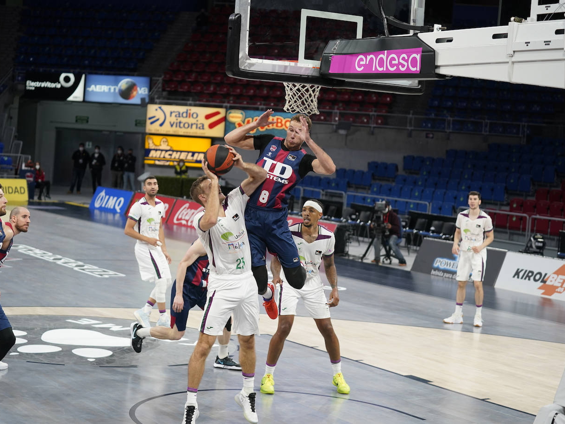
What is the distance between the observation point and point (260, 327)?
410 inches

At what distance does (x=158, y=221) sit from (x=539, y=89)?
72.8ft

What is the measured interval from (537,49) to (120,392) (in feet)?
16.5

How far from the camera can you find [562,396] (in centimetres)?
620

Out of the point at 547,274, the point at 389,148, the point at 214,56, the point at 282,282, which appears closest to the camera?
the point at 282,282

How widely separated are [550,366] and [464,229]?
3.36 meters

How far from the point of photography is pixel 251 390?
6.44 m

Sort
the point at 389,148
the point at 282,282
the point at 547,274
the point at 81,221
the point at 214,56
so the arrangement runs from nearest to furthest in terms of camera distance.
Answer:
the point at 282,282
the point at 547,274
the point at 81,221
the point at 389,148
the point at 214,56

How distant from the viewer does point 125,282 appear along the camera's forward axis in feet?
43.6

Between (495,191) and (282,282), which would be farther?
(495,191)

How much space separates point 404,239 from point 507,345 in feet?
37.4

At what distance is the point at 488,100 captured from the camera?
2778 centimetres

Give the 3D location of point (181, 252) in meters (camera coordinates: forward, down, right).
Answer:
(17.27, 1.00, -2.47)

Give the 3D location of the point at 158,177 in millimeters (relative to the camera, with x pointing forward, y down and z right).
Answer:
(28189, -1391, -4957)

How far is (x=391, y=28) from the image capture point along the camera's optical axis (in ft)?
26.4

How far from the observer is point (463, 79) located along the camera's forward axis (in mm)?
29360

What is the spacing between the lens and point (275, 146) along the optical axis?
722 cm

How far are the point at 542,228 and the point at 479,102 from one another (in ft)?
28.1

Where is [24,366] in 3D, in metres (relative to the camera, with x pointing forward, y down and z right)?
(7.69, 1.68, -2.81)

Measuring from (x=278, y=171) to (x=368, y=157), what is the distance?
70.8 ft

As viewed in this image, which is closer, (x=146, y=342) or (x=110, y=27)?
(x=146, y=342)

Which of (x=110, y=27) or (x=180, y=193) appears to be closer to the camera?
(x=180, y=193)

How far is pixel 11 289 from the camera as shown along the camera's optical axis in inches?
467
